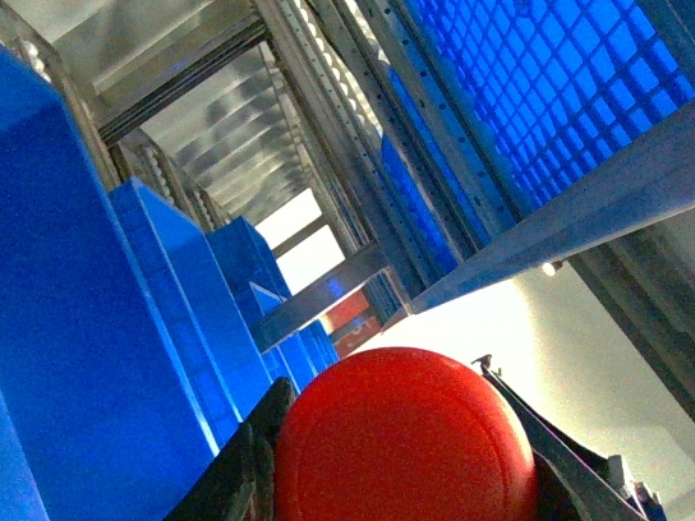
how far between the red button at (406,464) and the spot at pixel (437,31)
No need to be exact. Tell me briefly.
Roughly 46 cm in a straight line.
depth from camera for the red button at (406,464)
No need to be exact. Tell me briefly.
7 cm, roughly.
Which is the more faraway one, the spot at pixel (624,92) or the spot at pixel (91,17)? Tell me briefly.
The spot at pixel (91,17) sits farther back.
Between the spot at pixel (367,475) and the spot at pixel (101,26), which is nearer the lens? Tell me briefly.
Pretty sure it's the spot at pixel (367,475).
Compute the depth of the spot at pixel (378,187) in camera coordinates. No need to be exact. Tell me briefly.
It's about 85 cm away.
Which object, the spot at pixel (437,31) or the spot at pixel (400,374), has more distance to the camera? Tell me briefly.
The farther one is the spot at pixel (437,31).
